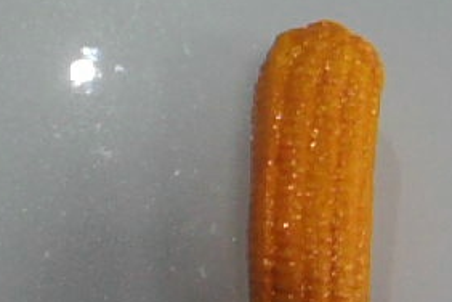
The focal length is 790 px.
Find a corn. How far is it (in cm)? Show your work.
Pixel: (319, 82)
Endpoints: (250, 214), (370, 221)
Span in pixels = sqrt((370 - 250)^2 + (221 - 214)^2) = 120 px
Physical span: about 4.0 cm
Depth = focal length * physical span / span in pixels = 790 * 4.0 / 120 = 26.3 cm
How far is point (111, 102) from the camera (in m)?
0.317
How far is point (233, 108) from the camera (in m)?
0.316
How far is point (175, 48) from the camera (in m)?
0.327
